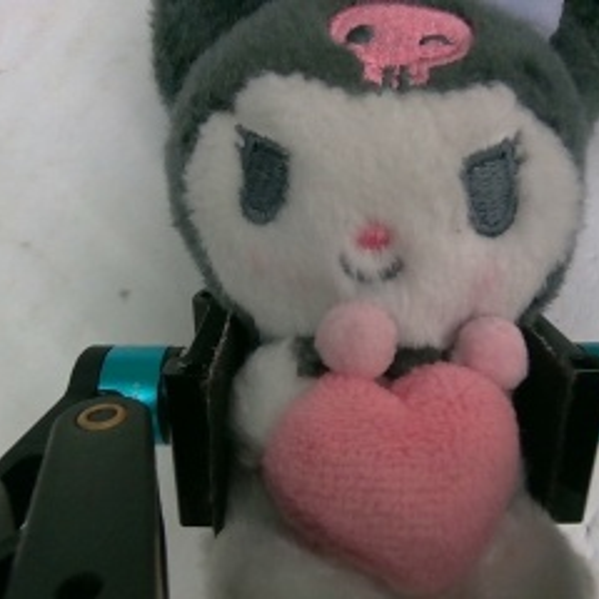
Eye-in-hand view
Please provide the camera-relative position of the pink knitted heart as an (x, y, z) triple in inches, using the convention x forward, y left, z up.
2.0, -0.3, -0.6
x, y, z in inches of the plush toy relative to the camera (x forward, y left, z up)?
2.3, -0.3, 0.8
